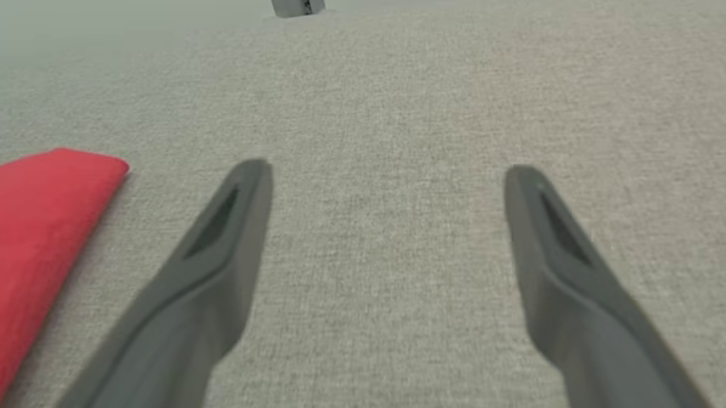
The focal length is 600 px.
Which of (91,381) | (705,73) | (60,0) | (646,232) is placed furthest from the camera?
(60,0)

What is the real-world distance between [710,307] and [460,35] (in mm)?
213

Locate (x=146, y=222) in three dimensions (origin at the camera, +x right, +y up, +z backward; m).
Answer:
(-0.090, -0.007, -0.253)

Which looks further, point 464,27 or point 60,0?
point 60,0

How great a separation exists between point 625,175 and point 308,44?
0.717 ft

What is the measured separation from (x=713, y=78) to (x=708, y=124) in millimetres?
39

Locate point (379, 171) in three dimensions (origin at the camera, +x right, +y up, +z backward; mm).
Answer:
(7, 14, -249)

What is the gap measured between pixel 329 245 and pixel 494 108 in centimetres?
10.5

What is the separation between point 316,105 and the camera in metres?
0.300

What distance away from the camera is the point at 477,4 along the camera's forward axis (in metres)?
0.381

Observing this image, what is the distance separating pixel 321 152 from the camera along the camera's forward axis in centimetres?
26.6

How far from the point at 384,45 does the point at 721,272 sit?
22.4cm

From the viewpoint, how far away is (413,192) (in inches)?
9.22

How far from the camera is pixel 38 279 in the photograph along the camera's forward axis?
216 millimetres

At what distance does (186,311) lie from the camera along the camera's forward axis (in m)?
0.079

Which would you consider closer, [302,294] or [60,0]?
[302,294]

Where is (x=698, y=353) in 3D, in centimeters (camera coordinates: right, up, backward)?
(9.5, -4.2, -16.6)

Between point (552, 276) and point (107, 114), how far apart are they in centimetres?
31.2

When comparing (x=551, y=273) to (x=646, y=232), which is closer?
(x=551, y=273)

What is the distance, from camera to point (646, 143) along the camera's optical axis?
0.232m

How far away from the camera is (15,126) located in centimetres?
34.8

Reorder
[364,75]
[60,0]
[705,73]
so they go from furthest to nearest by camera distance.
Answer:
[60,0], [364,75], [705,73]

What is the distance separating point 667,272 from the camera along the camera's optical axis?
0.186 metres
